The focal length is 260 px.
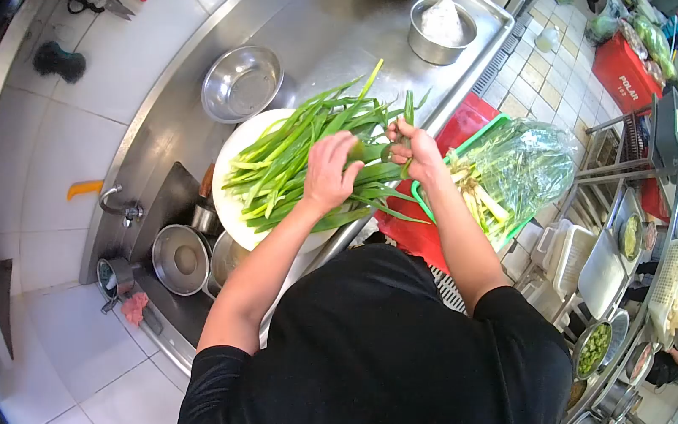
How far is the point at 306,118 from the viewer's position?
57.6cm

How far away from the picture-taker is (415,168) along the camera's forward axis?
0.459 metres

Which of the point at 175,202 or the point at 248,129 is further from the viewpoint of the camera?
the point at 175,202

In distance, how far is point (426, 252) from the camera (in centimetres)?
90.9

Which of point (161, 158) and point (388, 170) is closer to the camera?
point (388, 170)

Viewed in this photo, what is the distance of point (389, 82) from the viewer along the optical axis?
0.666m

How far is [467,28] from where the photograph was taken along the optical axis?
21.19 inches

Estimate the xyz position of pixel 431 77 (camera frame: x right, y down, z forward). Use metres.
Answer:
(0.264, -0.392, 0.650)

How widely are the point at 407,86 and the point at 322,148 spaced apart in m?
0.379

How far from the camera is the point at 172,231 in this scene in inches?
36.10

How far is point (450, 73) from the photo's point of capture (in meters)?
0.637

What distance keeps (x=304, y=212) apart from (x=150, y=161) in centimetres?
65.8

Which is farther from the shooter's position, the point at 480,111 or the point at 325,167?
the point at 480,111

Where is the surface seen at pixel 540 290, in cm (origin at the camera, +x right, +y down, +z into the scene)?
(103.9, 40.7, 100.3)

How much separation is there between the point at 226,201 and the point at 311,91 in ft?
1.258

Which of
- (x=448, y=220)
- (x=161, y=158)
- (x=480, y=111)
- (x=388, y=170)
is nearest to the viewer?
(x=448, y=220)

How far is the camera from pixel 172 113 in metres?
0.658

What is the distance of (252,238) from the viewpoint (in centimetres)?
60.2

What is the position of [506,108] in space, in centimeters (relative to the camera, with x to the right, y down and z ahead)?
(110.7, -69.4, 137.4)

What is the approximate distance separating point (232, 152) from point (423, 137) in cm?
45.4

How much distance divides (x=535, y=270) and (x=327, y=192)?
4.945 feet

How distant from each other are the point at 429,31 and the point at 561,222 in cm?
122.9

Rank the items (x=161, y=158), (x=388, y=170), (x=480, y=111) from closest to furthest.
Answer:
(x=388, y=170)
(x=161, y=158)
(x=480, y=111)
